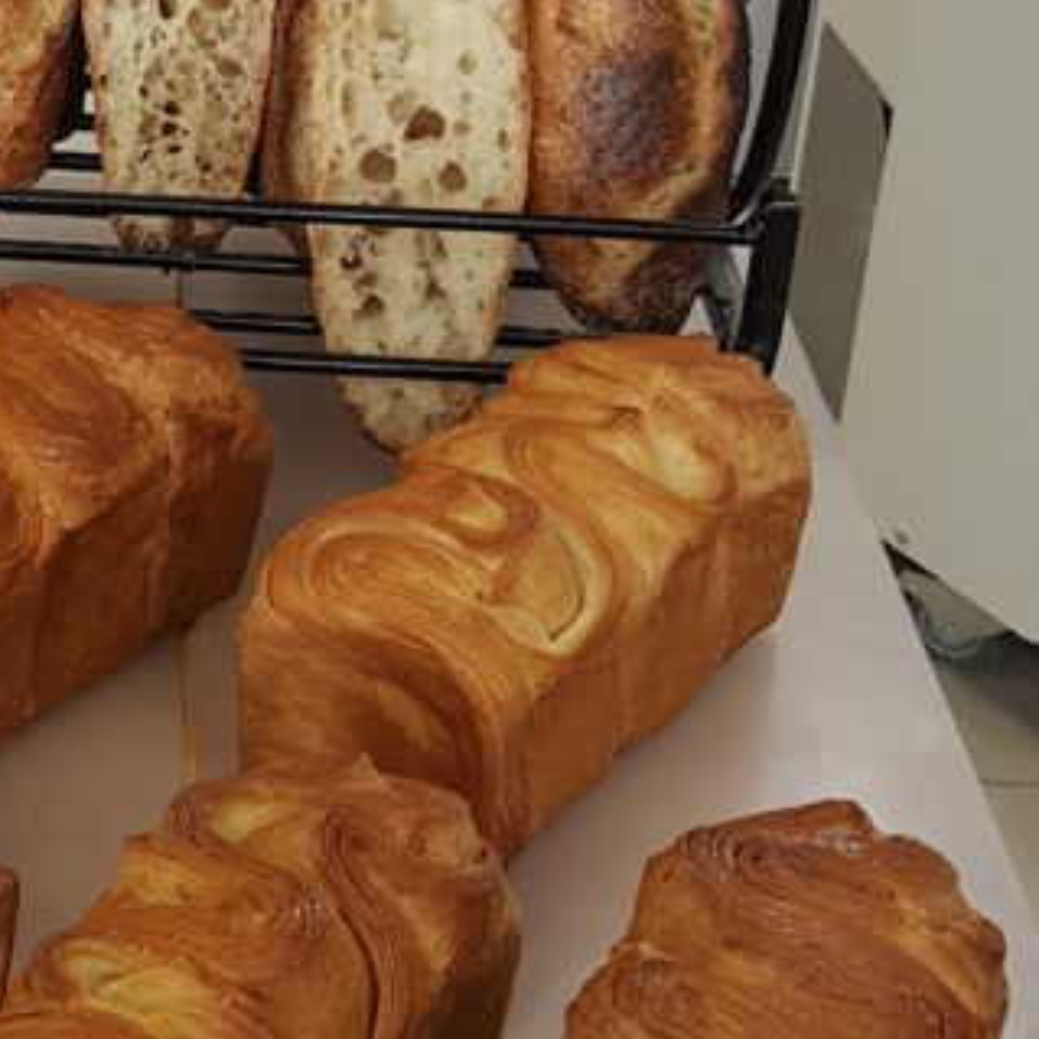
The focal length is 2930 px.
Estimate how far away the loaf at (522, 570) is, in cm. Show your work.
Opposite edges: (265, 772), (749, 362)
Real size ≈ 19.9 cm
Size in the image = √((749 − 265)² + (772 − 362)²) = 634 px
Distance from the camera = focal length × real size ÷ size in the image = 2930 × 19.9 ÷ 634 = 92.0 cm
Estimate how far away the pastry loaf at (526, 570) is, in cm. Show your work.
Opposite edges: (265, 773), (750, 360)
Real size ≈ 19.9 cm
Size in the image = √((750 − 265)² + (773 − 360)²) = 637 px
Distance from the camera = focal length × real size ÷ size in the image = 2930 × 19.9 ÷ 637 = 91.5 cm
